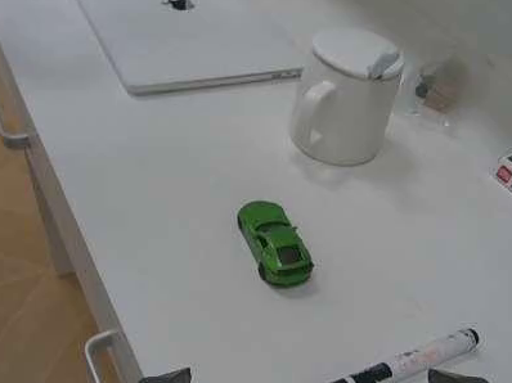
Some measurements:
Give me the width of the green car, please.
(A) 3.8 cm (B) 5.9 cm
A
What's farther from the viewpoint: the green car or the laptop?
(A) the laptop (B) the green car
A
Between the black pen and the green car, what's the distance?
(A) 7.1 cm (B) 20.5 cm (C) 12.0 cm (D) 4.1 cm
C
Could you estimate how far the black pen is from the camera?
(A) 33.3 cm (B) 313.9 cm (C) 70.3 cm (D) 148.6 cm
A
